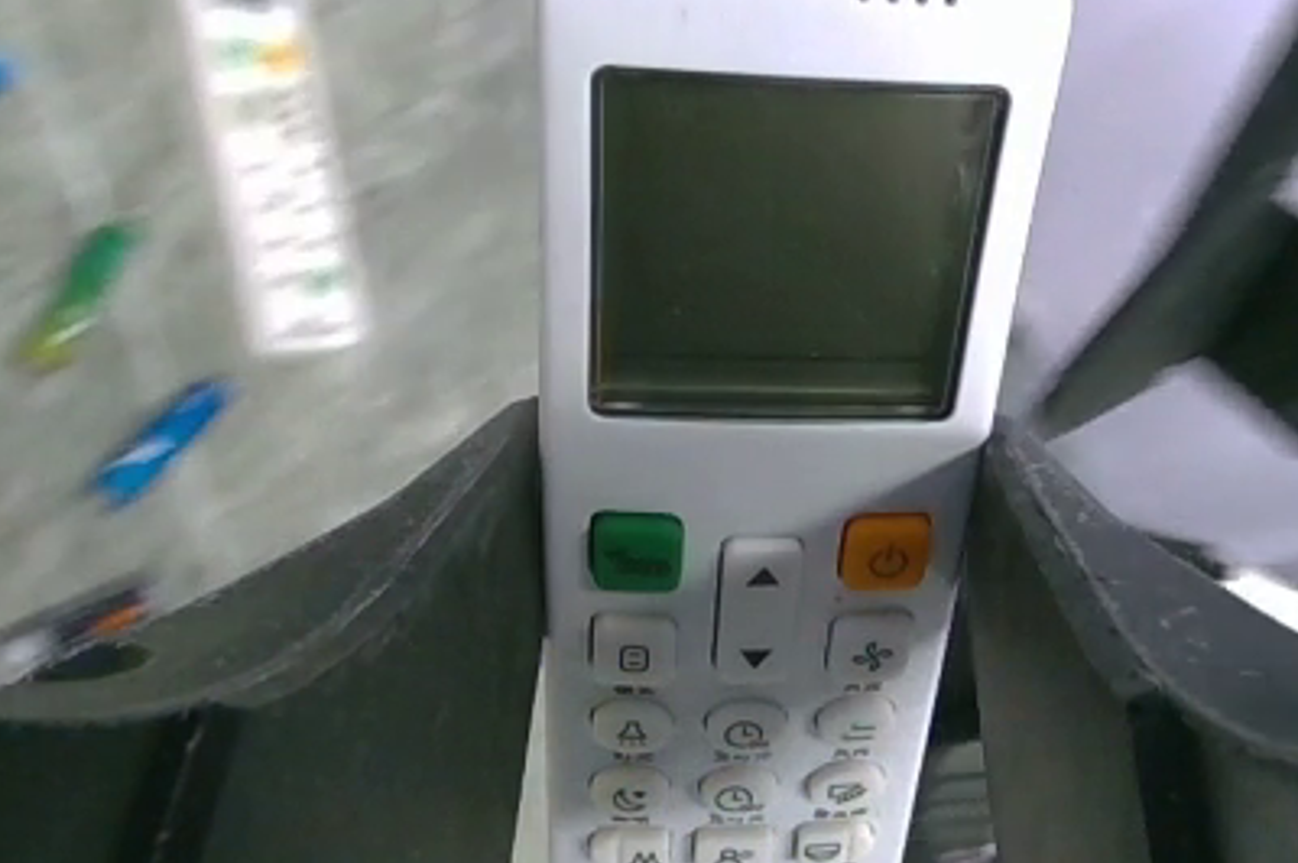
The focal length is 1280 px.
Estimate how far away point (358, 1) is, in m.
0.44
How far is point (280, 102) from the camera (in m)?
0.38
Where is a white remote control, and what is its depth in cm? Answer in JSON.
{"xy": [806, 66], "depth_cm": 11.2}
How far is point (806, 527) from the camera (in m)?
0.14
